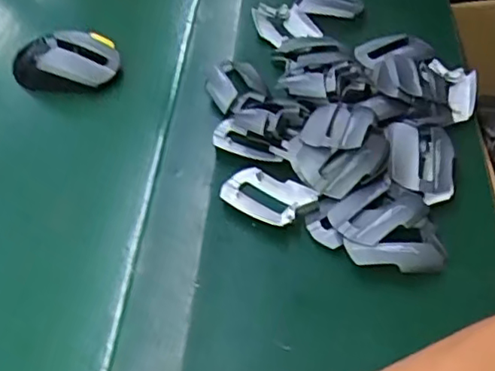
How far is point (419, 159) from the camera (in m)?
0.52
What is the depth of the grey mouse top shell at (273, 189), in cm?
51.2
